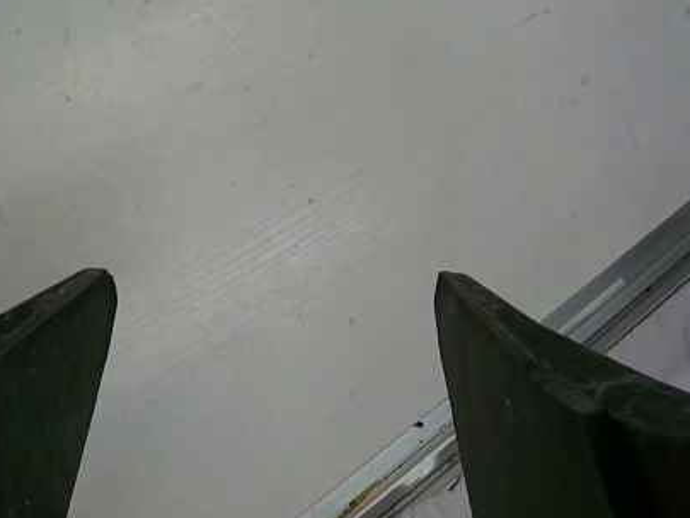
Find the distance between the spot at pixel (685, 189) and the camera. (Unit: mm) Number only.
443

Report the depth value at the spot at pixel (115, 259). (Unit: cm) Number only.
29.5

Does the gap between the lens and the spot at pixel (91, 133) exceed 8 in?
yes

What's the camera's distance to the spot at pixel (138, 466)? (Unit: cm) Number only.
30.7

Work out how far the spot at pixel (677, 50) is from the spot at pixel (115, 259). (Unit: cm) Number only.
36.9

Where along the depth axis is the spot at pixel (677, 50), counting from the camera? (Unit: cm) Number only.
43.2

